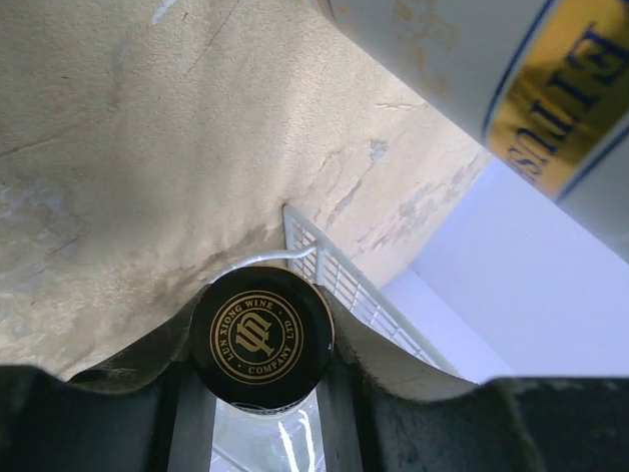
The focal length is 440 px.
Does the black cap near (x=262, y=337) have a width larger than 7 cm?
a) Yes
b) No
b
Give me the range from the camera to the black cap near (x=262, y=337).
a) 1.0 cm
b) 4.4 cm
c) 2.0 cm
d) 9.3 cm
d
